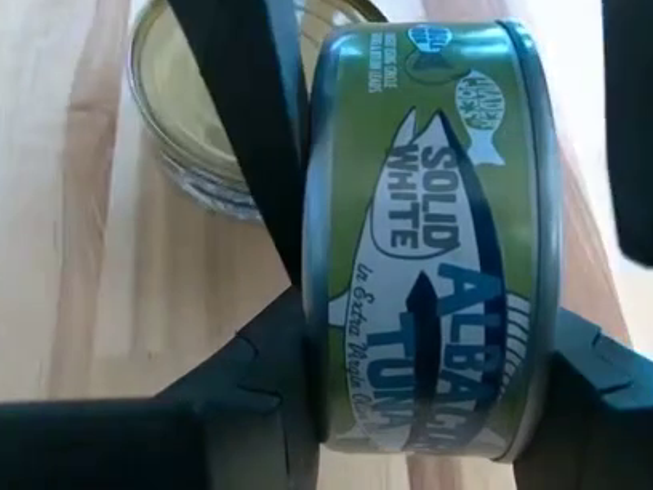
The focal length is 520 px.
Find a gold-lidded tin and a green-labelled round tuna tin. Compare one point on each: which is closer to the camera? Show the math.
Gold-lidded tin: at (332, 7), depth ≈ 17.2 cm
Green-labelled round tuna tin: at (432, 228), depth ≈ 6.6 cm
Compare the depths: 6.6 < 17.2
Closer to the camera: green-labelled round tuna tin
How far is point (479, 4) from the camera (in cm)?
23.8
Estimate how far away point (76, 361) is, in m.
0.14
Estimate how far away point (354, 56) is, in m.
0.08
